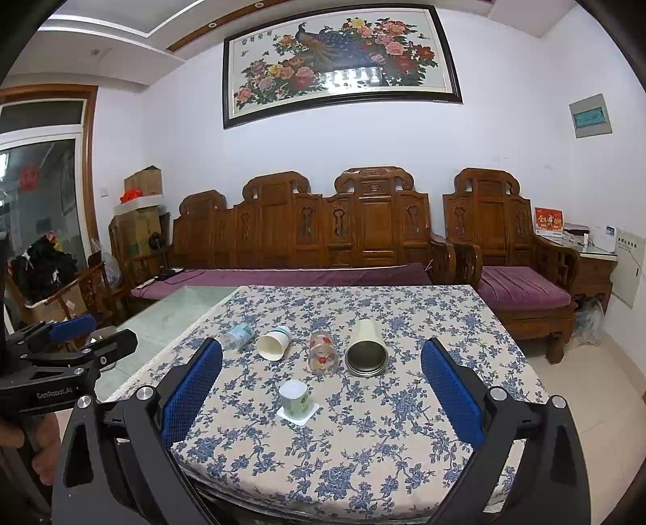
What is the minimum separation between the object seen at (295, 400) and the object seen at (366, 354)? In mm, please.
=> 121 mm
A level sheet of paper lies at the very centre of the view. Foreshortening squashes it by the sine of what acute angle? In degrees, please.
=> 16 deg
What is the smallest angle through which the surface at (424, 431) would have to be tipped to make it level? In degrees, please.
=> 0 deg
